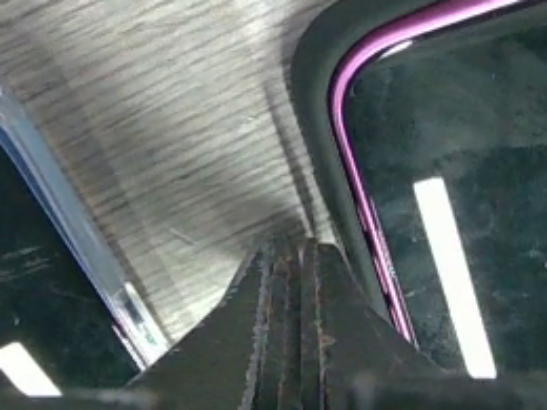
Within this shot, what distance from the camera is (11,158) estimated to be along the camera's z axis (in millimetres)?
116

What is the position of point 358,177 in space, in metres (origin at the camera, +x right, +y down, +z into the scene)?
(0.014, -0.004, 0.131)

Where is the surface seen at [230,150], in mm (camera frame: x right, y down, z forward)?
(-7, -9, 139)

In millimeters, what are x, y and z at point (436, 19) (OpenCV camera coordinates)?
(24, -27, 119)

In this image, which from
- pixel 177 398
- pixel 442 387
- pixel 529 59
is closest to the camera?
pixel 442 387

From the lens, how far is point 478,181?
0.136 meters

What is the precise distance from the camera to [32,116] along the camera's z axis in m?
0.126

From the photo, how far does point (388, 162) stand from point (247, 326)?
42 millimetres

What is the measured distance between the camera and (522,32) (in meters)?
0.122

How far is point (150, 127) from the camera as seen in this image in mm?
133

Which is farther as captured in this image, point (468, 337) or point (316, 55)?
point (468, 337)

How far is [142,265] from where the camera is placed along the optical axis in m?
0.147

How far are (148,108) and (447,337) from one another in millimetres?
70

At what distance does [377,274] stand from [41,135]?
60 millimetres

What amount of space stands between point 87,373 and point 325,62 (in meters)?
0.066

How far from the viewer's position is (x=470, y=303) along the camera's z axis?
15.1 centimetres

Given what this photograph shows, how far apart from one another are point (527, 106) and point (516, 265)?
3.3cm

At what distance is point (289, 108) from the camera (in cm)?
13.8

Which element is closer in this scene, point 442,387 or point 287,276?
point 442,387

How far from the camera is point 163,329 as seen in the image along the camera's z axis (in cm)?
15.6

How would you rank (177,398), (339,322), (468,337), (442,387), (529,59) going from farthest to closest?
(468,337) > (529,59) > (339,322) > (177,398) > (442,387)
